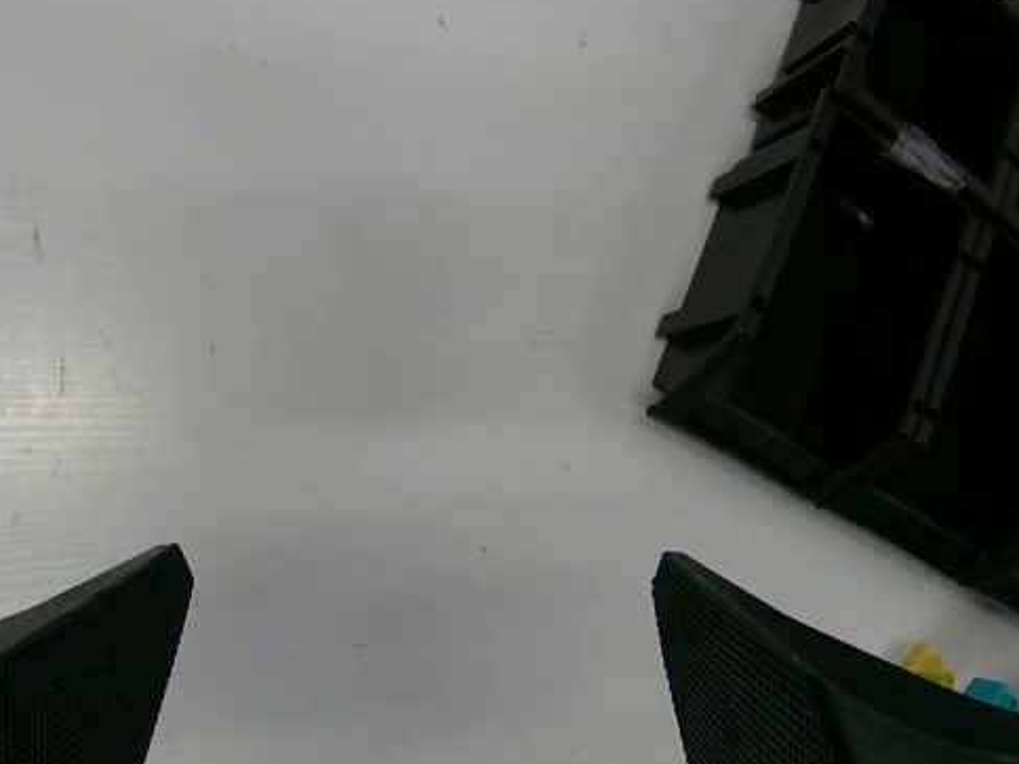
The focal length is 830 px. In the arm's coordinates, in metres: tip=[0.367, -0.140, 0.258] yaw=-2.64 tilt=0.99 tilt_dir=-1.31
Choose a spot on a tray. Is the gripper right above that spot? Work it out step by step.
Tray: at (916, 312)
Going straight down, the gripper lands at: (254, 534)
Error right in the picture ≈ 0.341 m
Error up in the picture ≈ 0.123 m
Picture right, in the arm's axes = (cos(yaw), sin(yaw)) = (cos(-2.64), sin(-2.64)) = (-0.877, -0.481)
Picture up, in the arm's axes = (-sin(yaw), cos(yaw)) = (0.481, -0.877)
Move = error right * picture right + error up * picture up = 0.341 * (-0.877, -0.481) + 0.123 * (0.481, -0.877) = (-0.240, -0.272) m
New position = tip + move = (0.367, -0.140) + (-0.240, -0.272) = (0.127, -0.412) m
Distance to move = sqrt((-0.240)^2 + (-0.272)^2) = 0.363 m
Lined up (within 0.02 m)? 0.363 >= 0.02, so no
